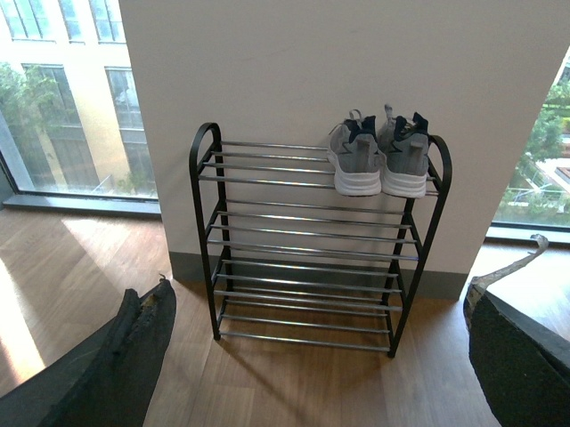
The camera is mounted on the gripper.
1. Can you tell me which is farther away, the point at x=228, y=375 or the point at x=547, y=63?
The point at x=228, y=375
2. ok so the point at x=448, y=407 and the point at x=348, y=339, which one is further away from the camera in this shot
The point at x=348, y=339
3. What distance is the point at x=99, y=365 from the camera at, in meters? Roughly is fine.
Around 0.07 m
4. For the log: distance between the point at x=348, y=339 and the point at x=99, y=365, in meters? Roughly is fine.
Around 0.94 m
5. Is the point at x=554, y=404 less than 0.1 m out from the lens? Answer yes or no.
Yes
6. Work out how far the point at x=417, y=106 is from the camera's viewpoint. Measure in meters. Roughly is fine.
Around 0.72 m
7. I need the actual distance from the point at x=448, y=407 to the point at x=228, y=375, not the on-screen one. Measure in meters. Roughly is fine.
Around 0.51 m
